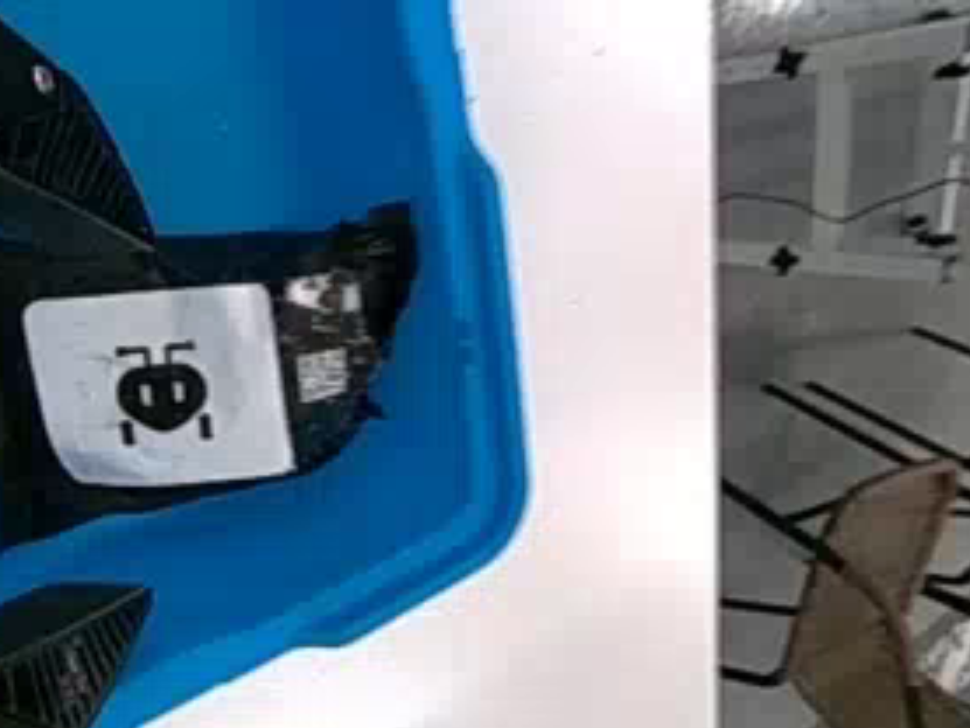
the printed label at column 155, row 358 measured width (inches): 2.6
